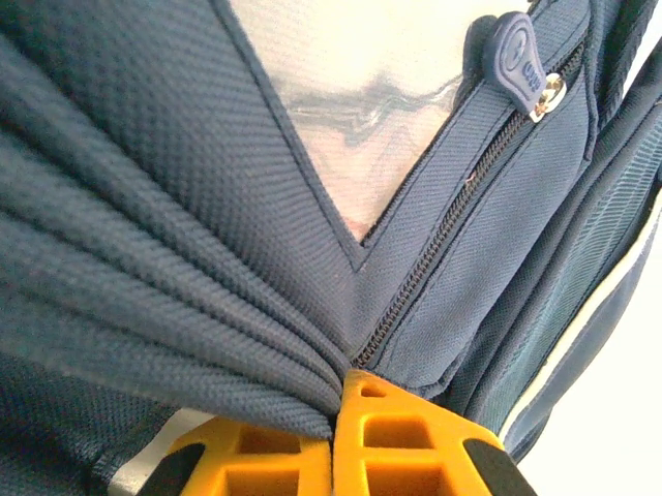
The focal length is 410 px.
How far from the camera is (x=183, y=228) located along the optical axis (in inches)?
2.08

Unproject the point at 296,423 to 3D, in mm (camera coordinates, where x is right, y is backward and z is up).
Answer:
(-5, -63, -27)

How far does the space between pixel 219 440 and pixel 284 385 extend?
14 mm

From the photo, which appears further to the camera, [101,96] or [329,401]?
[329,401]

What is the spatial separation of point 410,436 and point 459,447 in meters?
0.013

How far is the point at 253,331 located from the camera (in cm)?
6.2

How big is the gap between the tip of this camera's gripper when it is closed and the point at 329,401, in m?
0.024

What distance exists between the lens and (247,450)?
6.7 centimetres

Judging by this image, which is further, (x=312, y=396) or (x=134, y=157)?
(x=312, y=396)

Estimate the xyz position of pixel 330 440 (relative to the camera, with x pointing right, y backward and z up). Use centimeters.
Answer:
(0.0, -6.5, -3.1)

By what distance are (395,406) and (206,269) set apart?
0.141ft

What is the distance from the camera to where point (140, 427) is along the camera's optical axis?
7.9cm

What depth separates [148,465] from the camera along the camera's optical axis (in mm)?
80

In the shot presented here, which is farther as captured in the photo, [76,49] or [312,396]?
[312,396]

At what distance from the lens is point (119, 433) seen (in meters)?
0.078

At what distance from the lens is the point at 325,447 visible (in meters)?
0.062

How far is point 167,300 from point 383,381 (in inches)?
2.00

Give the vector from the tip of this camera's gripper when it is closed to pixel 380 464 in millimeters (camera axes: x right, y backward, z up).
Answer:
(6, 35, 3)

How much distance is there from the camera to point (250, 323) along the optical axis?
61 mm

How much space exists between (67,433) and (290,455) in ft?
0.148

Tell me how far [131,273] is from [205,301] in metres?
0.011

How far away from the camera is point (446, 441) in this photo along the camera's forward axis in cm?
6.2

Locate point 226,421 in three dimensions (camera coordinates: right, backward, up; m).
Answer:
(-0.018, -0.070, -0.030)
